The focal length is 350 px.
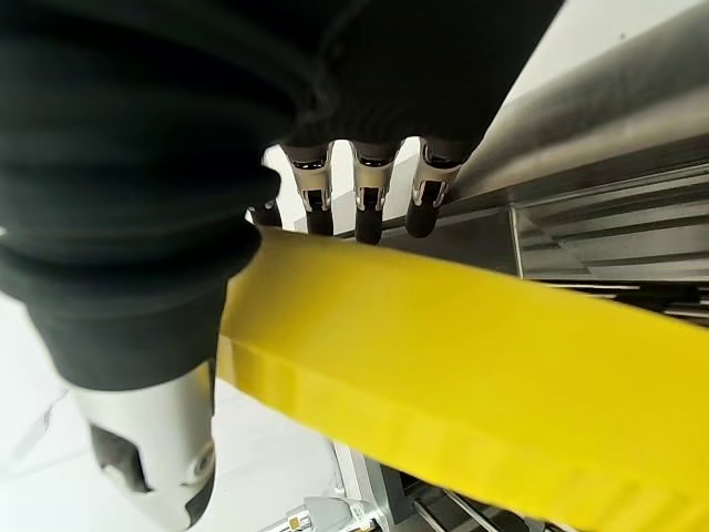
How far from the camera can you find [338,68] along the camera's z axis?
0.203 feet

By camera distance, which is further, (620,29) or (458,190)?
(458,190)

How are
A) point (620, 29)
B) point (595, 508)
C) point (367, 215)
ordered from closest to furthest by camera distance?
point (595, 508), point (620, 29), point (367, 215)

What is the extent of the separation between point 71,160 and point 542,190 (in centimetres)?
14.6

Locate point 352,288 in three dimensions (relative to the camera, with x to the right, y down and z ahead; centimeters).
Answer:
(0.4, 0.1, 9.5)

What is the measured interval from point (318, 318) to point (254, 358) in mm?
21

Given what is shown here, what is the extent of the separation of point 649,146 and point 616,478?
0.287 feet

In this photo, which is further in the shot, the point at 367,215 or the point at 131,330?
the point at 367,215

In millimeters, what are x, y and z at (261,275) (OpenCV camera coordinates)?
(-23, -3, 105)

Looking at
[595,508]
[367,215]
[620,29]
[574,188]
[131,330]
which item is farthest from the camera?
[367,215]

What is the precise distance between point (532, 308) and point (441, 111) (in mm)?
50

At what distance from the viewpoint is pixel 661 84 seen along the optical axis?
3.63 inches

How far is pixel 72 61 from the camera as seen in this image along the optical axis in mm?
37

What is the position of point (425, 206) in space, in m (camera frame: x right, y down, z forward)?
(0.038, -0.034, 0.152)

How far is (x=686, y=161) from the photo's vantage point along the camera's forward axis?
3.81 inches

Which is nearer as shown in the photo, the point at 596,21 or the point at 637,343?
the point at 637,343

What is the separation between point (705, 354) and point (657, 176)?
0.07m

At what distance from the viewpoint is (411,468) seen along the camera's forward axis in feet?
0.30

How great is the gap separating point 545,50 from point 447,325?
108mm

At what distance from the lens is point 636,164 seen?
104mm

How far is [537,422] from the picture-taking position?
0.244ft

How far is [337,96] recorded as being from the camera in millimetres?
71

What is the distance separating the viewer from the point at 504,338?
81mm
